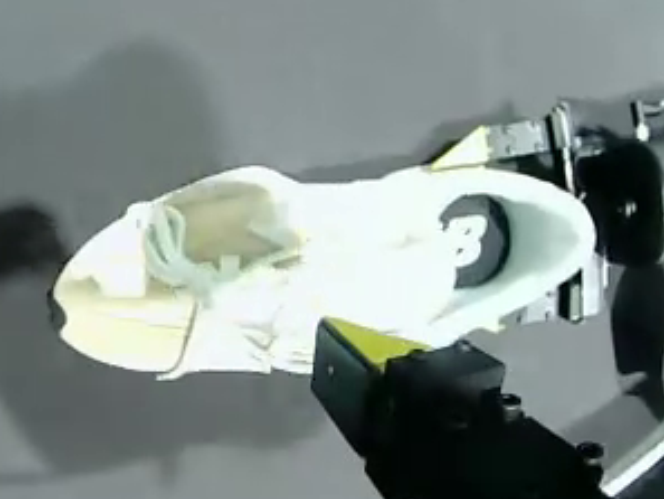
1. Depth reading at the surface at [390, 278]? Answer in inches.
8.6 inches
2. Depth reading at the surface at [130, 43]? Answer in inches.
10.0 inches
3. Depth reading at the surface at [316, 155]? Answer in inches.
11.6 inches
4. Depth reading at the surface at [92, 298]? Answer in inches.
8.4 inches
